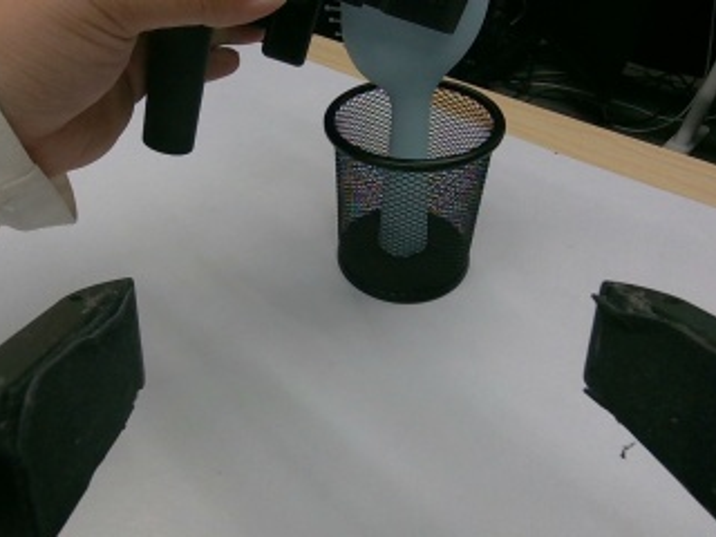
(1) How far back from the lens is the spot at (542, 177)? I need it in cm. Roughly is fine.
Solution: approx. 38 cm
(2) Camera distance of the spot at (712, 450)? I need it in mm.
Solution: approx. 68 mm
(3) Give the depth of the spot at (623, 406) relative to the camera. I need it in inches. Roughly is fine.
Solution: approx. 3 in
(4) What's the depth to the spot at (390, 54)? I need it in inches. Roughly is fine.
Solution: approx. 8 in
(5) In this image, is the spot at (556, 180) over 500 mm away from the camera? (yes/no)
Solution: no
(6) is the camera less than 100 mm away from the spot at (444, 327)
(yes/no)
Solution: no
